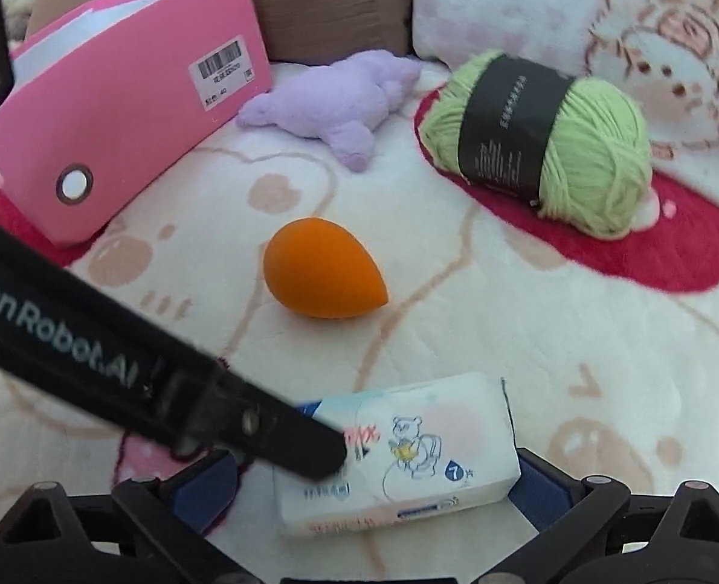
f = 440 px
> How much distance separates the camera from the blanket @ (644, 358) in cm?
16.2 cm
> How far is the tissue pack @ (402, 459) from me, looking through this camera in cm?
12.4 cm
> If you measured straight from the tissue pack @ (402, 459) to the spot at pixel (645, 177) with a ruler, what would you get in cm?
16.3 cm
> Give the depth of the spot at pixel (667, 219) relative to the camera. [cm]
21.1 cm
> How far into the scene is the spot at pixel (510, 162), counting from the camera in cm?
19.6 cm
> Which would the camera see as farther away: the spot at pixel (547, 384) or the spot at pixel (153, 99)?
the spot at pixel (153, 99)
